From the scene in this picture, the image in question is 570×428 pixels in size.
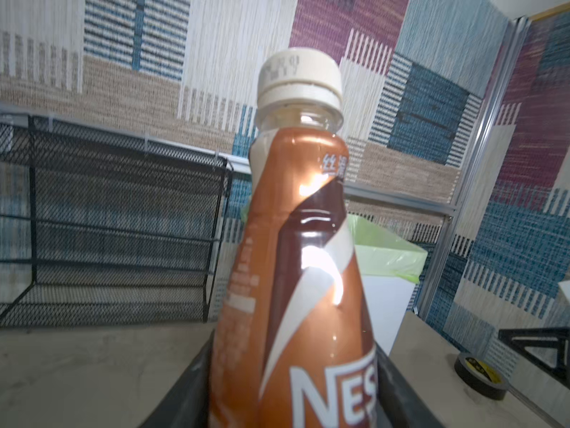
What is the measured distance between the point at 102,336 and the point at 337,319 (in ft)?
2.033

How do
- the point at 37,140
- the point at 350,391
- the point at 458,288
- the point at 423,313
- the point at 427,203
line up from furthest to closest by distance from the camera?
the point at 423,313 → the point at 458,288 → the point at 427,203 → the point at 37,140 → the point at 350,391

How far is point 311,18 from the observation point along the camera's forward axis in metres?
0.509

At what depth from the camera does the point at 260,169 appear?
0.271 ft

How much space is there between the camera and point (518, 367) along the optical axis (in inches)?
25.46

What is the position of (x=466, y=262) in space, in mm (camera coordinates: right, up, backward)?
(604, -150, -789)

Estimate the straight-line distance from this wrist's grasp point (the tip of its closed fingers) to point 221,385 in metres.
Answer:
0.033

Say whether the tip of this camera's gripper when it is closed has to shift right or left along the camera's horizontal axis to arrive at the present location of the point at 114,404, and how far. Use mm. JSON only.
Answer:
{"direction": "left", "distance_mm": 269}

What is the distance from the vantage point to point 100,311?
52.4 cm

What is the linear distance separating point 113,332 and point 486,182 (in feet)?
3.556

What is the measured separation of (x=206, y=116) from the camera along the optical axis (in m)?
0.508

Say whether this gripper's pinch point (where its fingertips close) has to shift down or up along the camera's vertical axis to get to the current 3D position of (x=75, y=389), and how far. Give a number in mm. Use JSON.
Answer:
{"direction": "down", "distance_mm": 218}

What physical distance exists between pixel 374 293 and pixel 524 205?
60.7 cm

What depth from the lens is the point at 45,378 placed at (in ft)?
1.335

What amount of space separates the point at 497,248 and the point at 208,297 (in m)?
0.839

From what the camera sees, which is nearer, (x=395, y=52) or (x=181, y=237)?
(x=181, y=237)

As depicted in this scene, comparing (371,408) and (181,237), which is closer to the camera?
(371,408)

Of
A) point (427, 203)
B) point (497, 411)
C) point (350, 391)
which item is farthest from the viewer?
point (427, 203)

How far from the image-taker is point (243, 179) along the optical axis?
0.575 metres

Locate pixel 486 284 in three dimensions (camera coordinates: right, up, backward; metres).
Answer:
(0.620, -0.203, -0.730)

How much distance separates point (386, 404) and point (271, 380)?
0.120ft

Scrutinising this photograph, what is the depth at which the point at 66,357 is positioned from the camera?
0.448 m

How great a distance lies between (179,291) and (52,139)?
0.362 metres

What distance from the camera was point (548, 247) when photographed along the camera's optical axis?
606 mm

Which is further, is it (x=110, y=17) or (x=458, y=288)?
(x=458, y=288)

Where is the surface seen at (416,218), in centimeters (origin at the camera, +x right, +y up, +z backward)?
(44.7, -1.3, -80.2)

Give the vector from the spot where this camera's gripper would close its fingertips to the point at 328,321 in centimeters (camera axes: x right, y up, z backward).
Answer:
(1.0, 2.2, 3.1)
